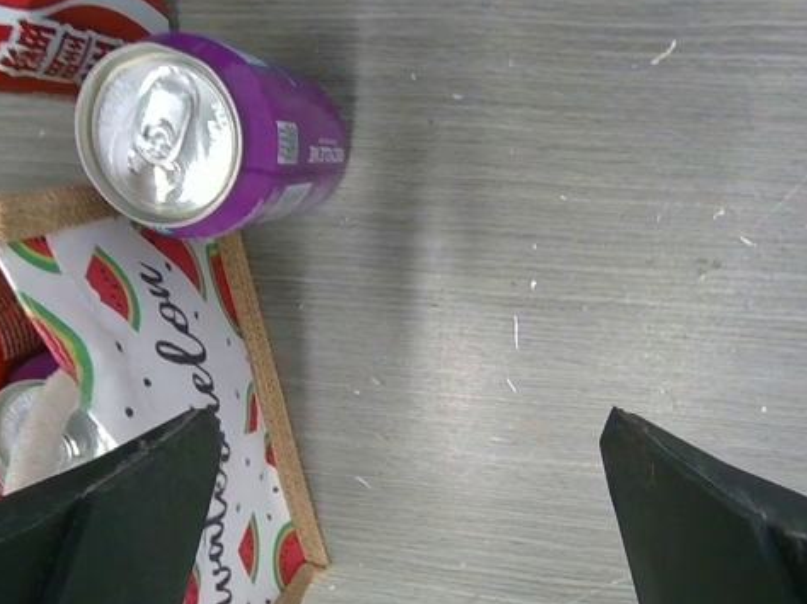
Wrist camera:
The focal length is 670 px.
How far from the tips of my gripper is the purple Fanta can at pixel (206, 142)?
Answer: About 11.4 centimeters from the purple Fanta can at pixel (206, 142).
How big is the sideways gap from the hand to the bag at pixel (74, 218), and which way?
Answer: Should be 10.8 centimeters to the left.
Forward distance along the gripper's pointing direction, fingertips to the bag at pixel (74, 218)?
Answer: That'd be 8.6 centimeters.
